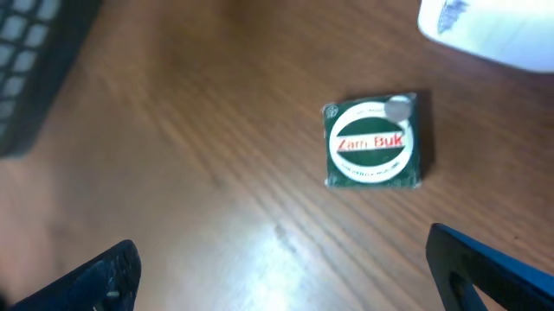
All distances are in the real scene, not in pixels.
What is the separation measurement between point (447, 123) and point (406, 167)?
0.05 m

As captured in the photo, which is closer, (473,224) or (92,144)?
(473,224)

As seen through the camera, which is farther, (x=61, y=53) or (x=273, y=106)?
(x=61, y=53)

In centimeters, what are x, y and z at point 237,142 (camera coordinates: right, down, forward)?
(-3.5, -1.1, 26.7)

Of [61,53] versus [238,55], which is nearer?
[238,55]

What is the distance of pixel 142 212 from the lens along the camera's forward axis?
1.033 ft

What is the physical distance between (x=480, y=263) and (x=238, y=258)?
0.22 metres

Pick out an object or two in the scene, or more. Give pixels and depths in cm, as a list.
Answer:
- wooden table (216,173): 27.5 cm
- green Zam-Buk box (373,142): 19.3 cm

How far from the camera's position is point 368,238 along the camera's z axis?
0.21m

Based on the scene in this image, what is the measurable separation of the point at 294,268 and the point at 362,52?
186 mm

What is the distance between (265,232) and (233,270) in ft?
0.17

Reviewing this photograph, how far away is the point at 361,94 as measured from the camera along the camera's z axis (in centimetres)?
22.2

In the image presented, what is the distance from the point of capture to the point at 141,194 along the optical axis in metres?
0.32

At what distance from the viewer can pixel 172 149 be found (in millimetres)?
300

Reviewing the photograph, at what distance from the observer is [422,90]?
0.20 meters

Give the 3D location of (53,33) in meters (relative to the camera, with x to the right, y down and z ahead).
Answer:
(-0.271, -0.149, 0.341)

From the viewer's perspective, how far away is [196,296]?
0.28 meters

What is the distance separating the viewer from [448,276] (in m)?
0.08
